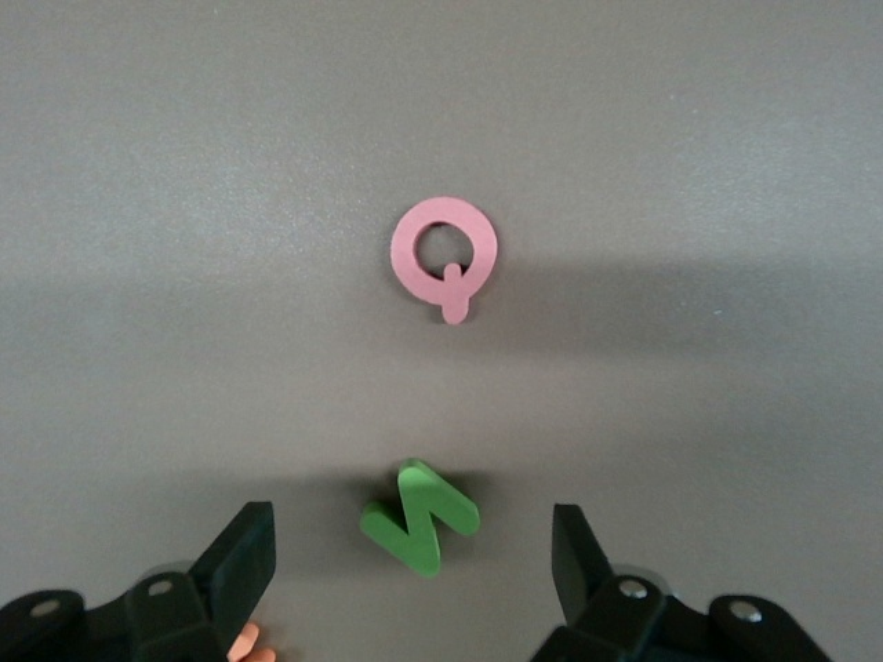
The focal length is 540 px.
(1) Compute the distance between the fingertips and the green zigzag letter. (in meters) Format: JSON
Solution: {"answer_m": 0.016}
